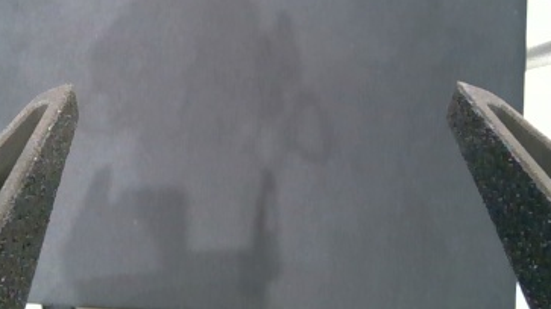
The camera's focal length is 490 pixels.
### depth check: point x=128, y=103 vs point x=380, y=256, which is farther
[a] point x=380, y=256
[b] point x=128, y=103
a

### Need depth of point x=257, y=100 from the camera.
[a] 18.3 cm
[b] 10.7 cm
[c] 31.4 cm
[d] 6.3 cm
c

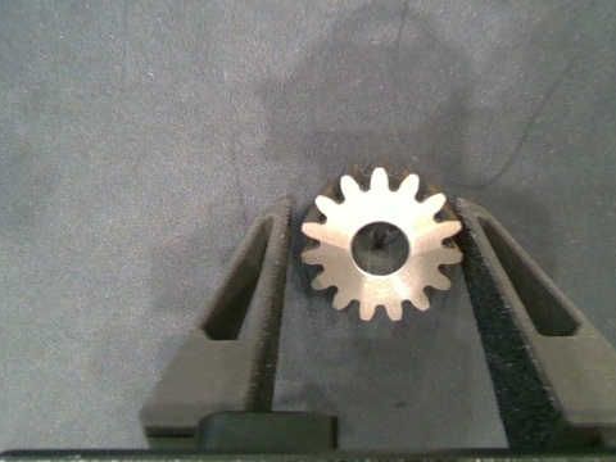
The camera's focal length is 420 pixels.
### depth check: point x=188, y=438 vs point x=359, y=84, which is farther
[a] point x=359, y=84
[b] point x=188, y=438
a

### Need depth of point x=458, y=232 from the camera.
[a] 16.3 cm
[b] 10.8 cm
b

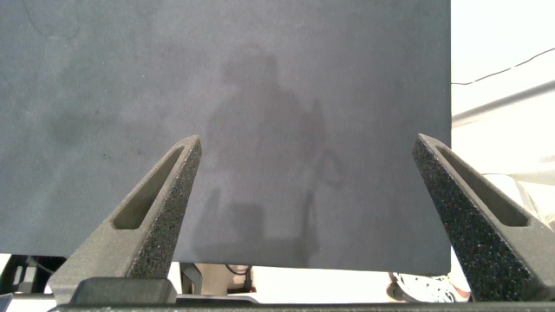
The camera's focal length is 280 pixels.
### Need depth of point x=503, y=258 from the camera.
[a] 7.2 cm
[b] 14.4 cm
a

